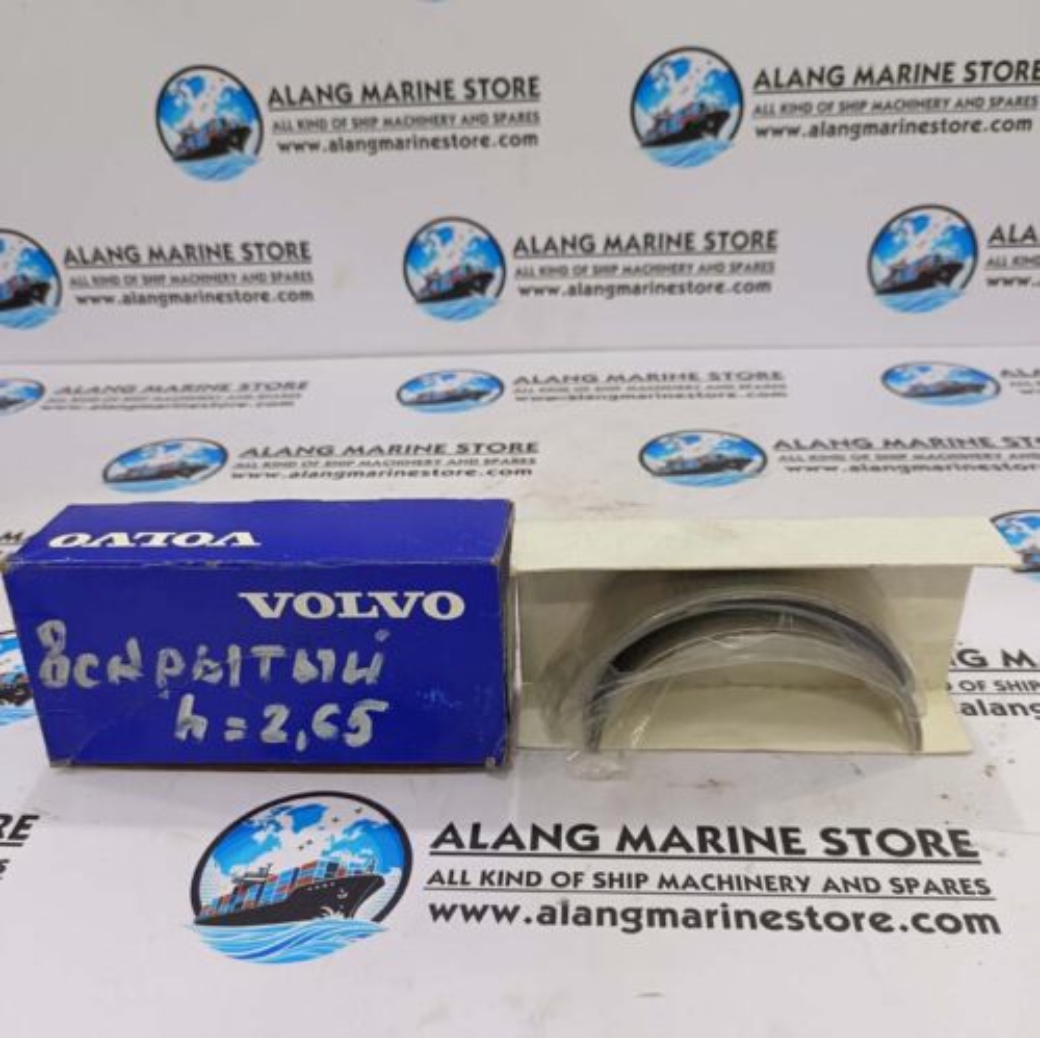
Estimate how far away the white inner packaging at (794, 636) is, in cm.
33.4
